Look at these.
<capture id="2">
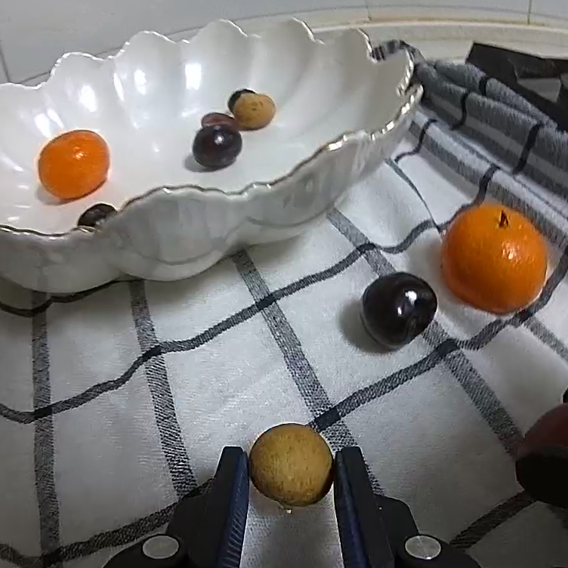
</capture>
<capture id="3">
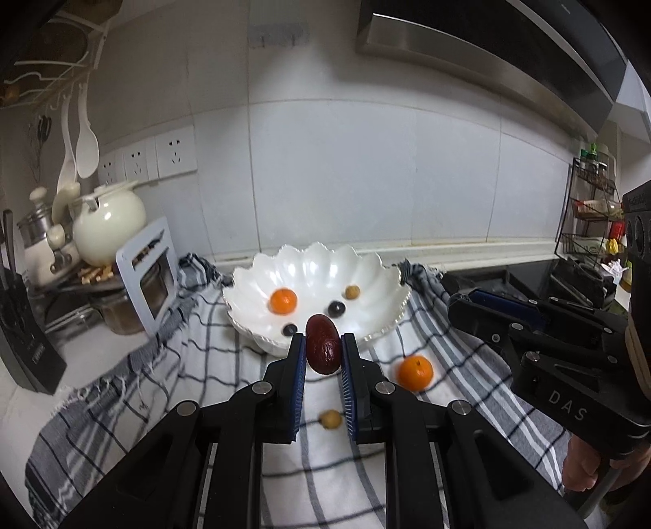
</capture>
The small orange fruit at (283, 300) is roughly 0.05 m across.
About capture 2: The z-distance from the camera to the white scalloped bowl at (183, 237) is 0.15 m.
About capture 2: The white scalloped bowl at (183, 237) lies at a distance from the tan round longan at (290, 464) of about 0.08 m.
